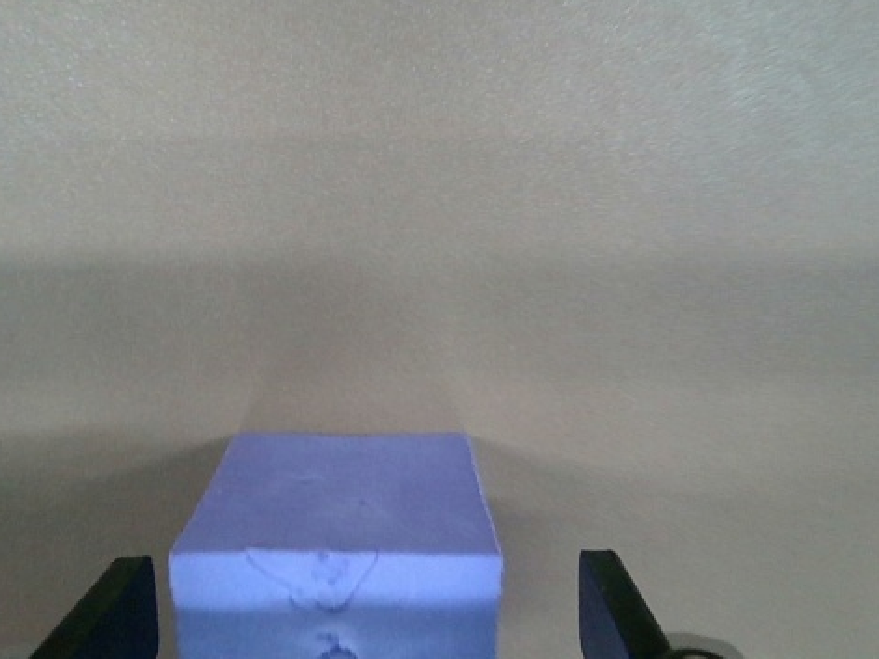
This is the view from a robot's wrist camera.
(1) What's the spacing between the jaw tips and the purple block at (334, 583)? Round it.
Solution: 4 cm
